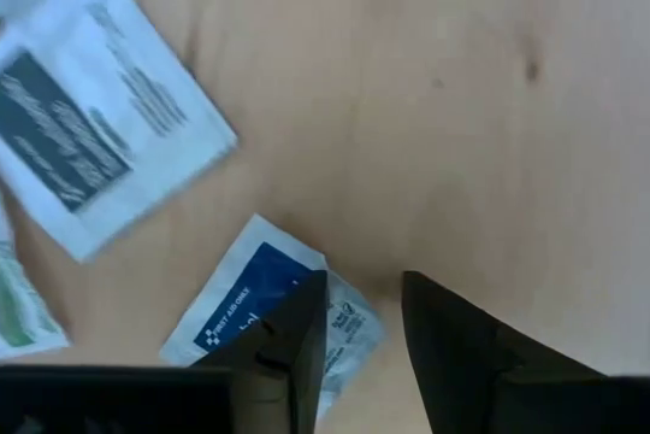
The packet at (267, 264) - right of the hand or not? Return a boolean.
False
